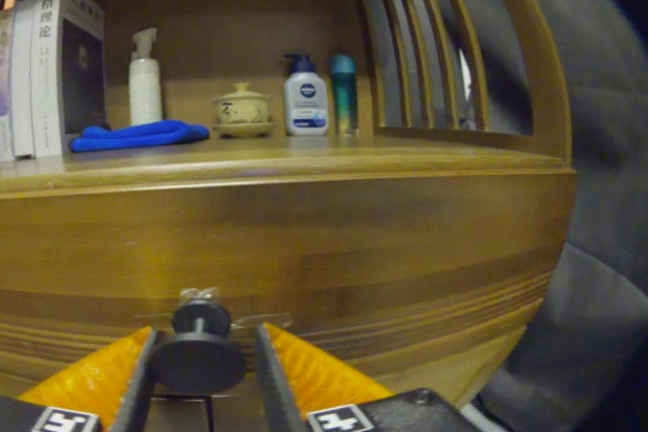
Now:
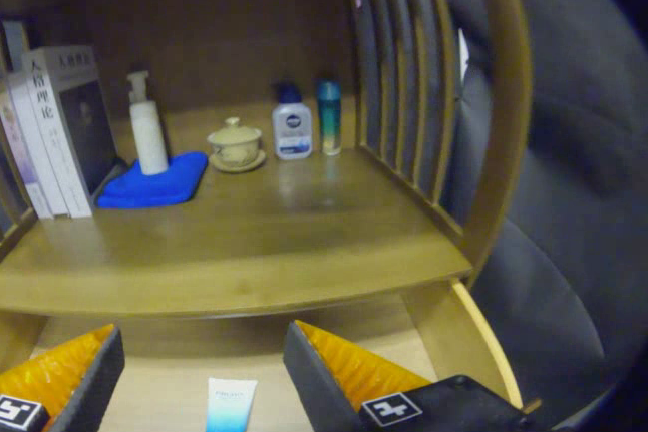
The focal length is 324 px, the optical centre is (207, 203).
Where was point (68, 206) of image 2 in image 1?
[36, 146]
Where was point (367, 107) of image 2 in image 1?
[384, 85]
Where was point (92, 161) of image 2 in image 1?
[77, 112]
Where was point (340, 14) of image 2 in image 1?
[350, 1]
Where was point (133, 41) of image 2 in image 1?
[147, 9]
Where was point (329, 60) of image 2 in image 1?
[342, 42]
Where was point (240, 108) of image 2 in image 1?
[249, 79]
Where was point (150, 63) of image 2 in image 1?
[159, 28]
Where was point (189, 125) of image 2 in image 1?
[192, 94]
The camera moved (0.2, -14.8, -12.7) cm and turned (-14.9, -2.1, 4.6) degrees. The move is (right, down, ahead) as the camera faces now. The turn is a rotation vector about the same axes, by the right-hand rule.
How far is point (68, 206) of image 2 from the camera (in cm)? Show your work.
Same point in image 1: (36, 146)
Lens distortion: too large to triangulate
Depth by eye ≈ 43.4 cm
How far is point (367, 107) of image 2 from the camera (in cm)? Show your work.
Same point in image 1: (384, 85)
Lens distortion: too large to triangulate
Depth by eye ≈ 45.0 cm
